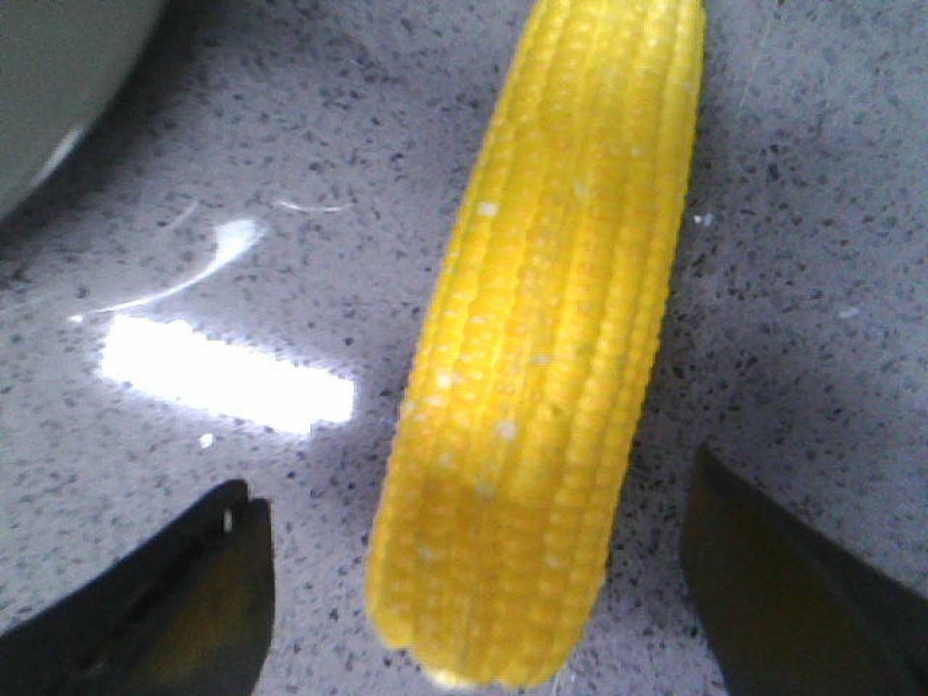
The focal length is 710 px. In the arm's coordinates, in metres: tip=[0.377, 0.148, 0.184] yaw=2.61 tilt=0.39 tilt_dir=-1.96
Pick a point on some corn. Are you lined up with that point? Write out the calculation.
Corn: at (519, 409)
Spot straight below the gripper: (483, 499)
Offset right in the picture ≈ 0.007 m
Offset up in the picture ≈ 0.017 m
Picture right, in the arm's axes = (cos(yaw), sin(yaw)) = (cos(2.61), sin(2.61)) = (-0.862, 0.507)
Picture up, in the arm's axes = (-sin(yaw), cos(yaw)) = (-0.507, -0.862)
Move = offset right · picture right + offset up · picture up = 0.007 · (-0.862, 0.507) + 0.017 · (-0.507, -0.862) = (-0.015, -0.011) m
New position = tip + move = (0.377, 0.148) + (-0.015, -0.011) = (0.362, 0.137) m
Distance to move = √((-0.015)² + (-0.011)²) = 0.019 m
Lined up (within 0.02 m)? 0.019 < 0.02, so yes
